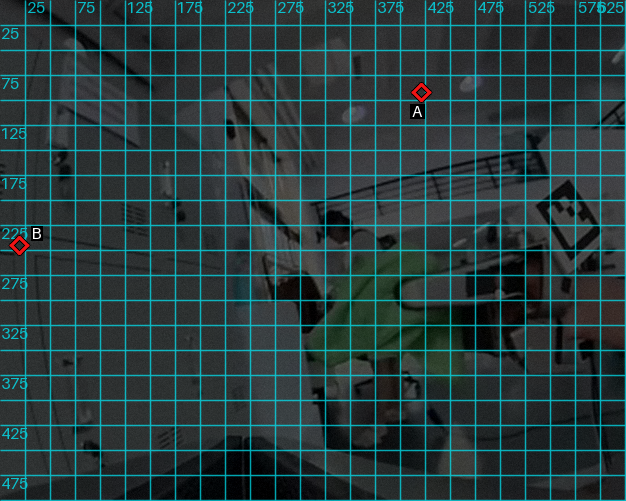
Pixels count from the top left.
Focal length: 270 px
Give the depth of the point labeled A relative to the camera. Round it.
18 feet
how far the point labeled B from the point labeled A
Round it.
22 feet
